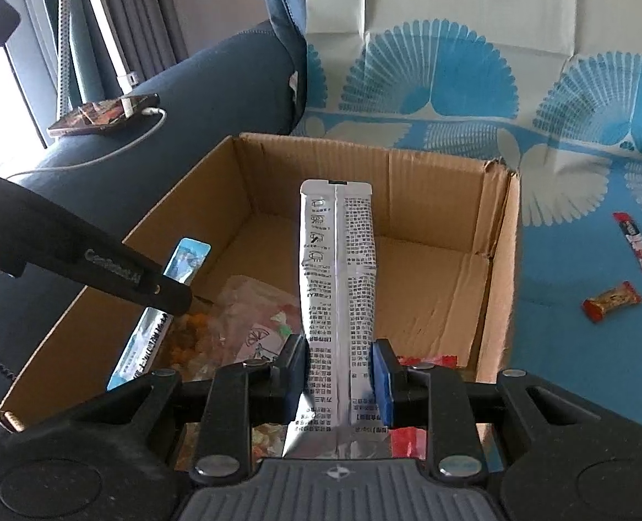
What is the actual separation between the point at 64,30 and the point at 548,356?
912 millimetres

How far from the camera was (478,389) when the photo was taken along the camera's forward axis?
8.7 centimetres

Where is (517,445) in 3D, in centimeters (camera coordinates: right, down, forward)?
(3.7, 3.6, 6.8)

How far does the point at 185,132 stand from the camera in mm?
456

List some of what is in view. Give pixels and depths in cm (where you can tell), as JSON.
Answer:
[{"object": "long silver packet", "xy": [338, 278], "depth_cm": 16.3}, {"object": "blue patterned sofa cover", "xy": [619, 403]}, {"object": "open cardboard box", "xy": [500, 266]}, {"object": "red stick", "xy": [636, 243], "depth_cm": 37.4}, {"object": "small red candy bar", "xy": [610, 302], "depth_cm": 33.1}]

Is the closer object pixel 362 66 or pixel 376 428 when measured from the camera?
pixel 376 428

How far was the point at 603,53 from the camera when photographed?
1.364 ft

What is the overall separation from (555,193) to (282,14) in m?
0.510

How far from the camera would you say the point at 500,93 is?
513mm

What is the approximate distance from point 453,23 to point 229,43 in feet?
1.175

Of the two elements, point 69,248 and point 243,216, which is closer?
point 69,248

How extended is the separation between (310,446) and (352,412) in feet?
0.056

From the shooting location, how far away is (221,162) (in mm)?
401

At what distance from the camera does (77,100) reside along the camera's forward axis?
755 millimetres

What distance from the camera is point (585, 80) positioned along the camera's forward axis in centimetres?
44.7

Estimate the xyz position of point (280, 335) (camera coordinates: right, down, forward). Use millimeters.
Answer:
(-32, 58, 318)

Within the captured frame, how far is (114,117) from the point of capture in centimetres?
40.4

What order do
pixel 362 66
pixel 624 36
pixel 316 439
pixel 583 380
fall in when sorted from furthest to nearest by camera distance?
pixel 362 66 > pixel 624 36 > pixel 583 380 > pixel 316 439
